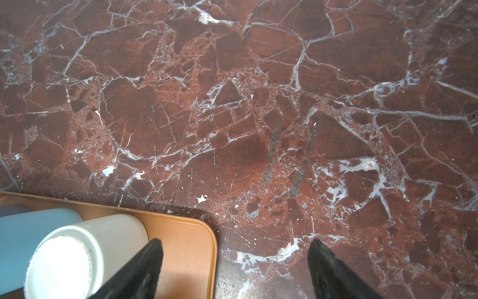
Question: How far ahead along the tool axis is the white ceramic mug from the TCP?
Answer: 4.3 cm

Question: If the end effector travels 22 cm straight along where it's pointed, does it stop short of the orange-brown plastic tray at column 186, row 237?
Answer: no

Question: Tell me whether the white ceramic mug sits left of the fingers.
Answer: yes

Question: Vertical offset of the white ceramic mug w.r.t. gripper axis, tool frame.
Answer: down: 6.5 cm

Question: Sideways adjustment for the orange-brown plastic tray?
Answer: left: 6.1 cm

